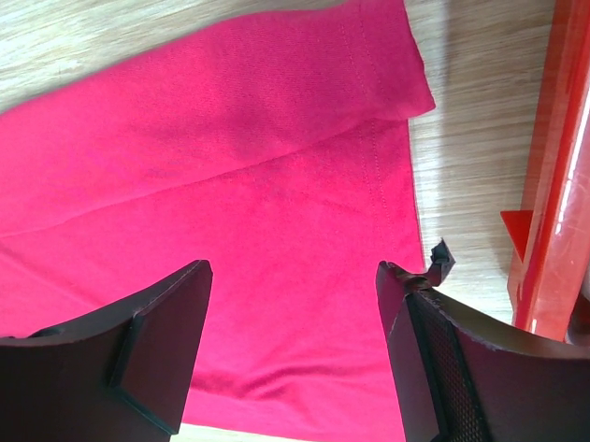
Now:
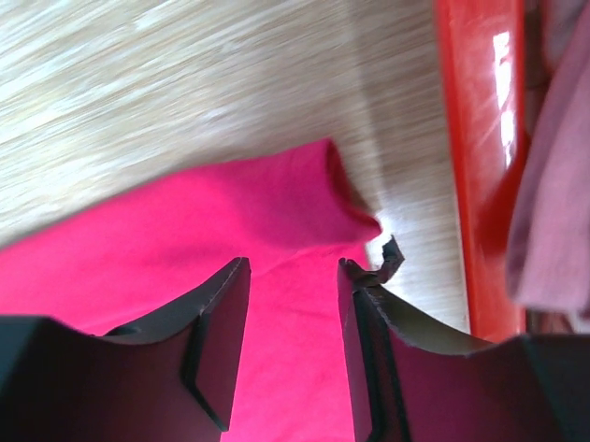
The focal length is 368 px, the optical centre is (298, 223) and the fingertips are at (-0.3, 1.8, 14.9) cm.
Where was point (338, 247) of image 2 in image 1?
[382, 125]
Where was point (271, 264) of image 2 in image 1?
[300, 144]
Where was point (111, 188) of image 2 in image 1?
[141, 42]
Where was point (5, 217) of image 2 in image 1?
[13, 73]
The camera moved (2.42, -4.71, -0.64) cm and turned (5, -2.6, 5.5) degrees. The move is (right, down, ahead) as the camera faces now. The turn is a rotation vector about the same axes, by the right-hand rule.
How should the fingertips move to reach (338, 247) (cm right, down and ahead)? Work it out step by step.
Match in image 1: (382, 125)
Lens distortion: small
Corrected for the turn = (382, 125) rotated by (-5, 2.6, -5.5) degrees = (390, 150)
Disparity in y = 150 - 247 = -97 px
Pixels from centre = 150 - 223 = -73 px
Depth = (focal length * move down - pixels from centre * move ahead) / disparity = (368 * (-4.71) - (-73) * (-0.64)) / (-97) = (-1733.28 - 46.72) / (-97) = -1780 / (-97) = 18.4 cm
Right of the camera = (x - centre x) * depth / focal length = (338 - 298) * 18.4 / 368 = 2.0 cm
Down from the camera = (y - centre y) * depth / focal length = (247 - 223) * 18.4 / 368 = 1.2 cm
From the fingertips = (right, down, depth) - fingertips = (2.0, 1.2, 18.4) - (-0.3, 1.8, 14.9) = (2.3, -0.6, 3.5) cm
Between the fingers? no
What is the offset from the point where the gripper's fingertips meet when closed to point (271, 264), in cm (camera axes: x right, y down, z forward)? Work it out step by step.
Match in image 1: (300, 144)
Lens distortion: small
Corrected for the turn = (300, 144) rotated by (-5, 2.6, -5.5) degrees = (311, 176)
Disparity in y = 176 - 264 = -88 px
Pixels from centre = 176 - 223 = -47 px
Depth = (focal length * move down - pixels from centre * move ahead) / disparity = (368 * (-4.71) - (-47) * (-0.64)) / (-88) = (-1733.28 - 30.08) / (-88) = -1763.36 / (-88) = 20.0 cm
Right of the camera = (x - centre x) * depth / focal length = (271 - 298) * 20.0 / 368 = -1.5 cm
Down from the camera = (y - centre y) * depth / focal length = (264 - 223) * 20.0 / 368 = 2.2 cm
From the fingertips = (right, down, depth) - fingertips = (-1.5, 2.2, 20.0) - (-0.3, 1.8, 14.9) = (-1.2, 0.4, 5.1) cm
Between the fingers? no
